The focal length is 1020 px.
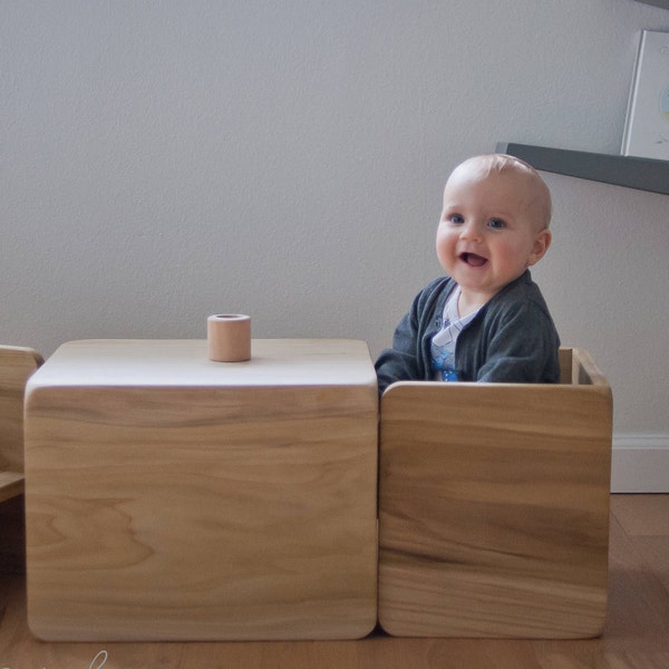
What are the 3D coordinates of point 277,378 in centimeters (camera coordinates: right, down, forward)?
(-6, 5, 114)

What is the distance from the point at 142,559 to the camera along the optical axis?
1137 mm

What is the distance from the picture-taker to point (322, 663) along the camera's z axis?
1107mm

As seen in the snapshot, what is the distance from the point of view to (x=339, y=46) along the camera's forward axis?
1534mm

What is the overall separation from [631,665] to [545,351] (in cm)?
36

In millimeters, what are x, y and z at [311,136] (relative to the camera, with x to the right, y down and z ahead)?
(-35, -303, 1557)

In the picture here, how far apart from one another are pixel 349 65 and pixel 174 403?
68cm

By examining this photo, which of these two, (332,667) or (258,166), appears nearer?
(332,667)

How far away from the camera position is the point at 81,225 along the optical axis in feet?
5.13

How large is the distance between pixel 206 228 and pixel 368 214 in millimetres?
252

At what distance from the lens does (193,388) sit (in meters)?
1.11

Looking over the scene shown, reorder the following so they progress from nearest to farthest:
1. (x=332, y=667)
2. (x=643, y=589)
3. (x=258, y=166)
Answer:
1. (x=332, y=667)
2. (x=643, y=589)
3. (x=258, y=166)

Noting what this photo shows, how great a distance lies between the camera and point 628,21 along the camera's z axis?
1.55 metres

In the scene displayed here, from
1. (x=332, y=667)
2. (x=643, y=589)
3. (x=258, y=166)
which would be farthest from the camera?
(x=258, y=166)

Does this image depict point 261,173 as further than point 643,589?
Yes

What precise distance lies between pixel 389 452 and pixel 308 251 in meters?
0.53

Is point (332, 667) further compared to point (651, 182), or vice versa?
point (651, 182)

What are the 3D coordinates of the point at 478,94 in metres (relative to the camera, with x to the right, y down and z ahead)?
(0.22, -0.37, 1.56)

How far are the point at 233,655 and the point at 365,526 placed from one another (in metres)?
0.20

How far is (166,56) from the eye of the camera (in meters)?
1.52

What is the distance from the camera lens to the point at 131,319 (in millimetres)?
1591

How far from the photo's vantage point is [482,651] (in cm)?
114

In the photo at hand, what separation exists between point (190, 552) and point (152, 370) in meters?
0.21
